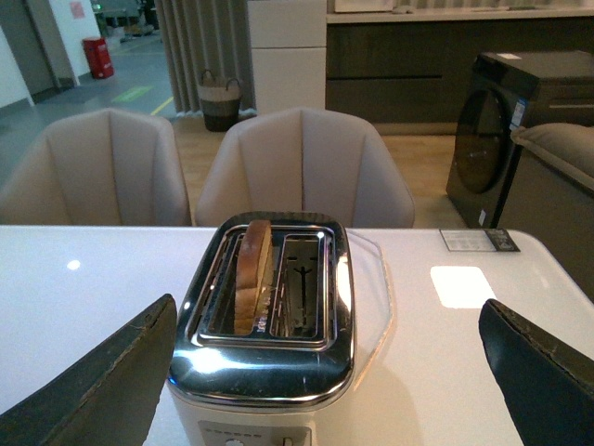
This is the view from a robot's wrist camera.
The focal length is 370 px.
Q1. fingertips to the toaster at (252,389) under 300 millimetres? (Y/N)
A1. Y

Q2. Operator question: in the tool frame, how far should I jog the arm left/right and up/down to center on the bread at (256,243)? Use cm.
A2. 4.6 to the left / 11.4 down

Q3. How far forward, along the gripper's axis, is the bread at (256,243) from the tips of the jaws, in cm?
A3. 21.1

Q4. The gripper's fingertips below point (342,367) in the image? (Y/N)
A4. N

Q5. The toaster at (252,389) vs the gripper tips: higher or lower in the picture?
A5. lower

